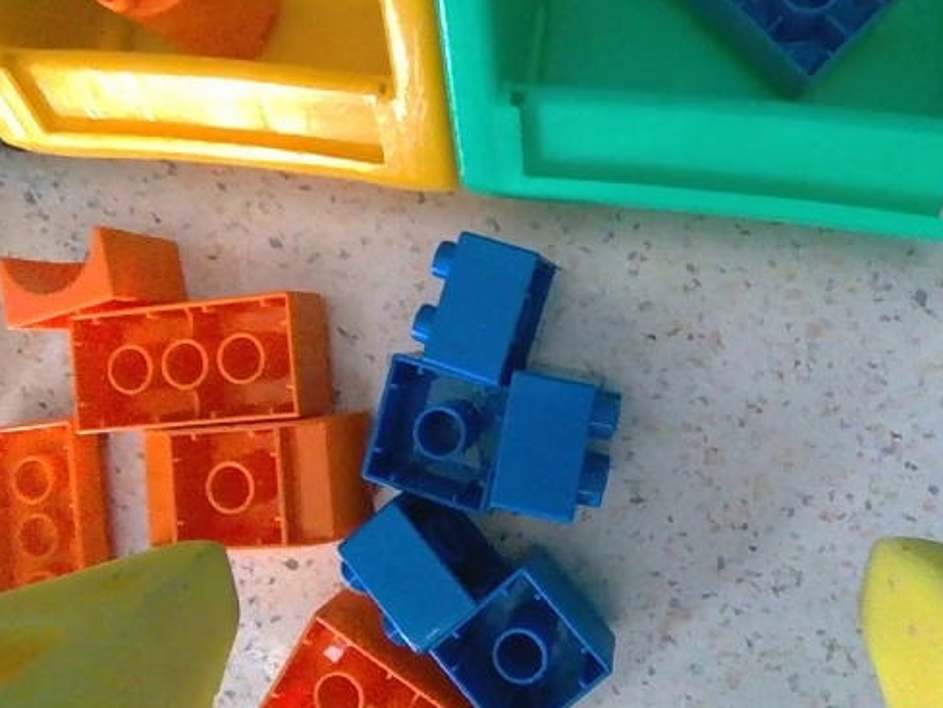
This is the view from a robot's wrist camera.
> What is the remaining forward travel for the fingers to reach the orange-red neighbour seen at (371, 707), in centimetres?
About 5.3 centimeters
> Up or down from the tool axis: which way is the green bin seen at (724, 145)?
Up
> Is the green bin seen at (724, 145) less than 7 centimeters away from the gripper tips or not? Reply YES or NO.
NO
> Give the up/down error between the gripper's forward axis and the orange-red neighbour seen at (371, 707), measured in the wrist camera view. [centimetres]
10.0 centimeters down
